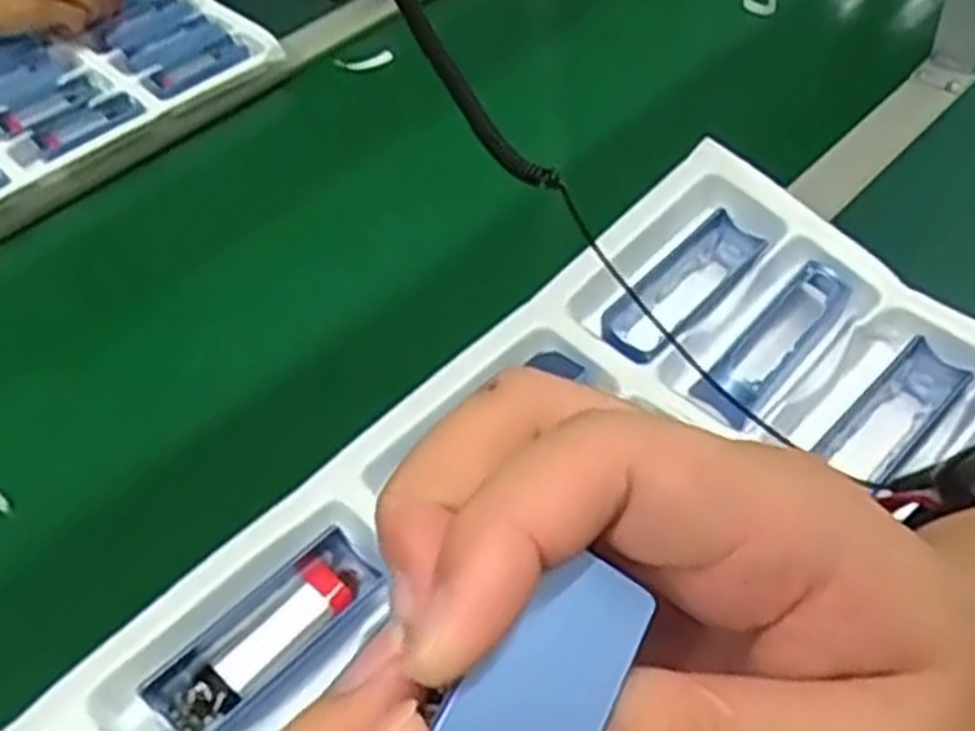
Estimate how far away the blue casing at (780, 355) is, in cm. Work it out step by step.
Edge pixels: (841, 278), (718, 412)
Physical size ≈ 7.4 cm
Size in the image = √((841 - 718)² + (412 - 278)²) = 182 px
Focal length ≈ 990 px
Depth = focal length · physical size / size in the image = 990 · 7.4 / 182 = 40.3 cm
